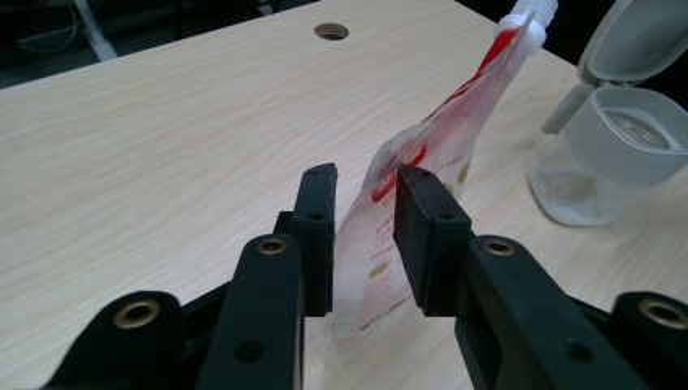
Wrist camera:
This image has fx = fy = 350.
The distance between the lens and pixel (322, 290) is 3 inches.
Pixel (322, 290) lies at a distance from pixel (44, 47) of about 74 inches.
A straight line from pixel (606, 247) to pixel (450, 236) would be 13 inches long.
Of pixel (286, 267) and pixel (606, 247), nearest the camera position is pixel (286, 267).
The segment joining pixel (286, 267) and pixel (375, 351) has a length of 8 inches.
